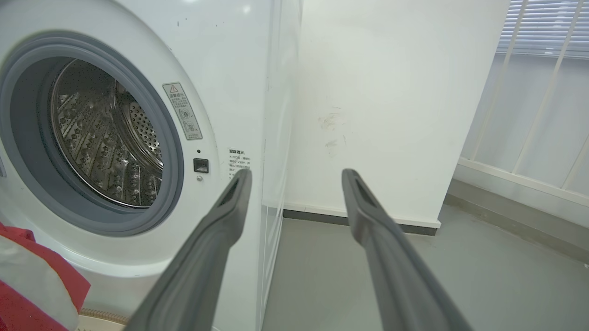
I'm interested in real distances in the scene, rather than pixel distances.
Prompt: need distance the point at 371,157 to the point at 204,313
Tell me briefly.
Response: Around 37.7 inches, point to point.

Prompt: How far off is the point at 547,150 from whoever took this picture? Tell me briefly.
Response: The camera is 45.4 inches from the point at 547,150.

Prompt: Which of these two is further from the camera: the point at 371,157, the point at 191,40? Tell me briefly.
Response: The point at 371,157 is the more distant one.

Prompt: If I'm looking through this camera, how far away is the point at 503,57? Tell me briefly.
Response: Roughly 47.8 inches.

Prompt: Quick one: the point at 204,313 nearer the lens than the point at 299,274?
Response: Yes.

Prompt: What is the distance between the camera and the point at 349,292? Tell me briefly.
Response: Looks like 28.9 inches.

